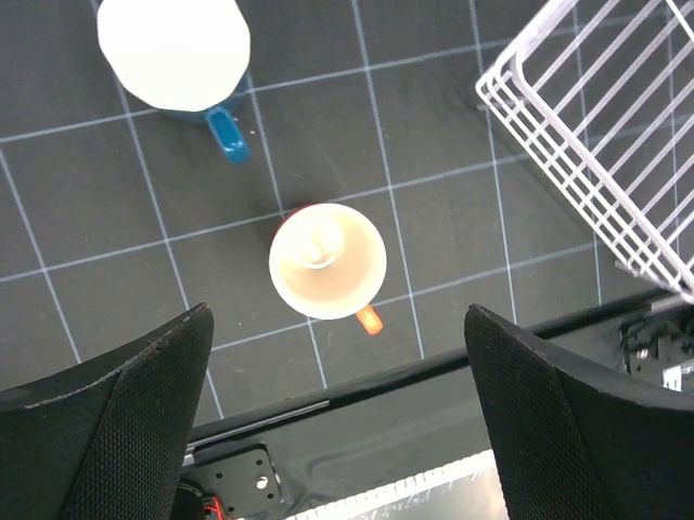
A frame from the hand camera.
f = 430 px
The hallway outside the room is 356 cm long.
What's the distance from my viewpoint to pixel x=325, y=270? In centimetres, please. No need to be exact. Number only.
38
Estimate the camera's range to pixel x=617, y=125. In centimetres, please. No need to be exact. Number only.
43
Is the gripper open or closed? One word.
Open
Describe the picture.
A gripper's two dark fingers reach over a dark surface with a grid of pale lines, where a mug with an orange handle, a mug with a blue handle and a white wire rack sit.
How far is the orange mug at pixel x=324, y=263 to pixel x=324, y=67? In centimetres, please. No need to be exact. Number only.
17
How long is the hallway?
356 cm
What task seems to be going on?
The gripper seems to be about to handle a mug, perhaps to move it to the rack.
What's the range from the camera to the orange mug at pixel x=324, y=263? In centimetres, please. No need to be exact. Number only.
39
